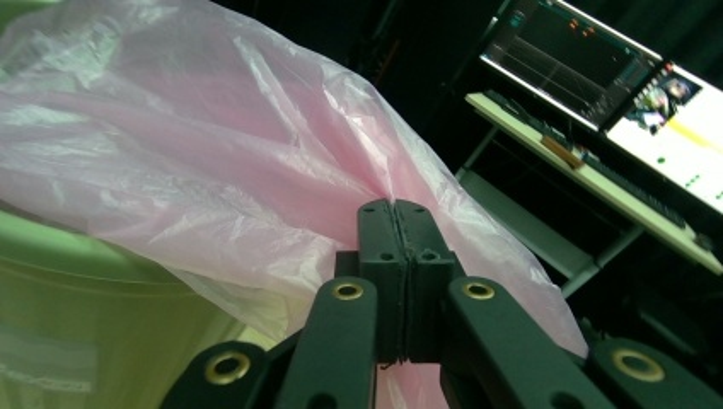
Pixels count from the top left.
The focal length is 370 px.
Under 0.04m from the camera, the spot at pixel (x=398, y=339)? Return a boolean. False
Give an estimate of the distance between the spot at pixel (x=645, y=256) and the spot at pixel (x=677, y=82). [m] I get 0.75m.
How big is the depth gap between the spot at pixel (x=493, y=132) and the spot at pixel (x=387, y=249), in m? That's about 1.65m.
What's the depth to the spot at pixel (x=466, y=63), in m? Roughly 1.47m from the viewpoint.
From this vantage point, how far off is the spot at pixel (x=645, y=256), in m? That's 1.68m.
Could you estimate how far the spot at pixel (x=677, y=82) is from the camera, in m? Estimated at 1.45m.
